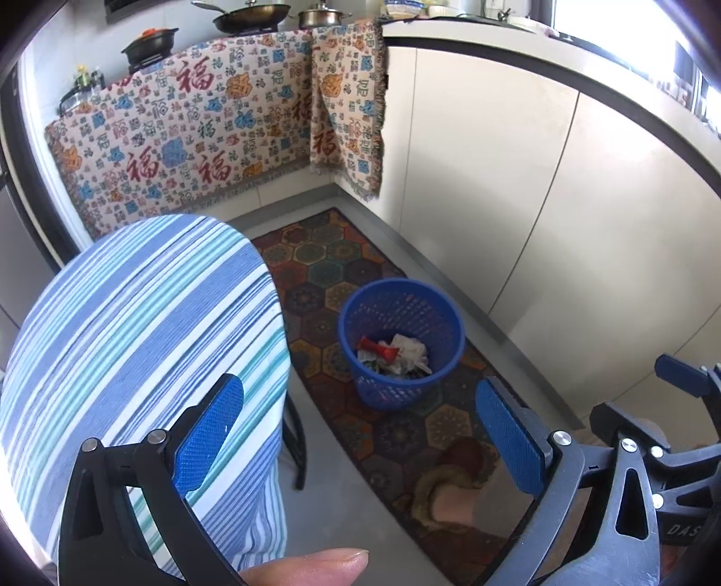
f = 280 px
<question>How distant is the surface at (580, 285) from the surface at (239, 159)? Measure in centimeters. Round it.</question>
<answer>That's roughly 108 centimeters.</answer>
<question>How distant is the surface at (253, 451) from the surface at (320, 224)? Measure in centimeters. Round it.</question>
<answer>That's roughly 105 centimeters.</answer>
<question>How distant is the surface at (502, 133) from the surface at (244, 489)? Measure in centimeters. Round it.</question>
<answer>That's roughly 68 centimeters.</answer>
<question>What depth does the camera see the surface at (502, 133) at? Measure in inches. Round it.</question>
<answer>The camera is 17 inches from the surface at (502, 133).</answer>
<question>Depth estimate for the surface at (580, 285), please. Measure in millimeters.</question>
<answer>Estimated at 432 millimeters.</answer>
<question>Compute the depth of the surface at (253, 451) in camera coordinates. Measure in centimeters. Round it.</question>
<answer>Its depth is about 21 centimeters.</answer>
